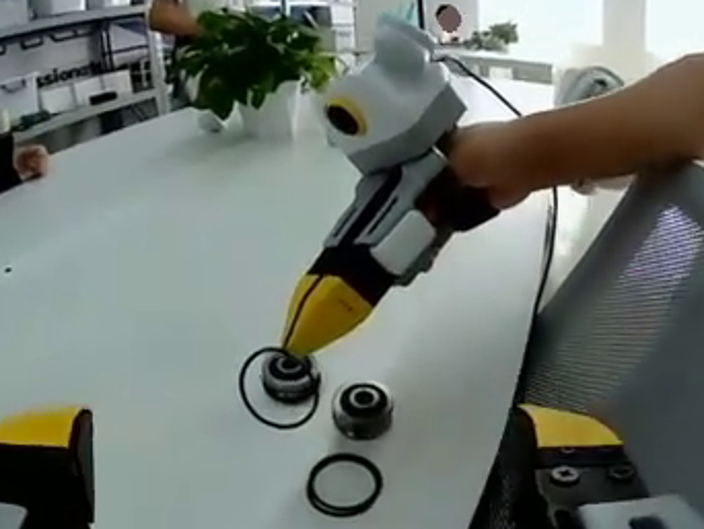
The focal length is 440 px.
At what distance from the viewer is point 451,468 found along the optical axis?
25.3 cm

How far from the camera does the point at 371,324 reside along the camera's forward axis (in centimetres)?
38.4

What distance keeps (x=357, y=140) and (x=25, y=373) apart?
1.145 ft

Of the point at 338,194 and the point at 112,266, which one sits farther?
the point at 338,194

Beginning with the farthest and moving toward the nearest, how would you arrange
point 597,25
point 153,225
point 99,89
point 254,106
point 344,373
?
point 597,25
point 99,89
point 254,106
point 153,225
point 344,373

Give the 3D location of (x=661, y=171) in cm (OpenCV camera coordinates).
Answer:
(24.3, -6.3, 27.0)

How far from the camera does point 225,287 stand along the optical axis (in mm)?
433

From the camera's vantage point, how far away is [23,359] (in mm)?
319

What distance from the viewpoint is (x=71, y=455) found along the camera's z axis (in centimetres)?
7.5

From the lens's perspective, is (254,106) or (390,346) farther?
(254,106)

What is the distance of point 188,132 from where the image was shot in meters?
1.04

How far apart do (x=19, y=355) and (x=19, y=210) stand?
46.2cm

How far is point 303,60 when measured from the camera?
32.99 inches

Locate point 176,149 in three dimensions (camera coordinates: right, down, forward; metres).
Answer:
(-0.402, -0.259, 0.912)

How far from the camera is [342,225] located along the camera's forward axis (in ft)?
0.92

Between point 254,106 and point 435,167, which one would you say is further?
point 254,106

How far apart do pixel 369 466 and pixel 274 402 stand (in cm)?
8.7

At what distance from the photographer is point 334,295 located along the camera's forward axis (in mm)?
221

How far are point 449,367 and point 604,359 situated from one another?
12.2 centimetres

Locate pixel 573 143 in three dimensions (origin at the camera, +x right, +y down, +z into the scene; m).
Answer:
(0.150, -0.077, 0.257)

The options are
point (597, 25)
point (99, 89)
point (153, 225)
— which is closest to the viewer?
point (153, 225)

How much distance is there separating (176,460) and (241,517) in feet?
0.21

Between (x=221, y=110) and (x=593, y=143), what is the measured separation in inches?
31.86
